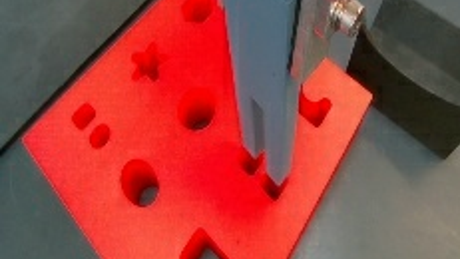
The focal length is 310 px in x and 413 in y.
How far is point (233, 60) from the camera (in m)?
0.165
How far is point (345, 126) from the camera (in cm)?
27.5
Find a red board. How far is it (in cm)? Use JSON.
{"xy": [156, 110], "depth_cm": 28.4}
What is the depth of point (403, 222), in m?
0.288
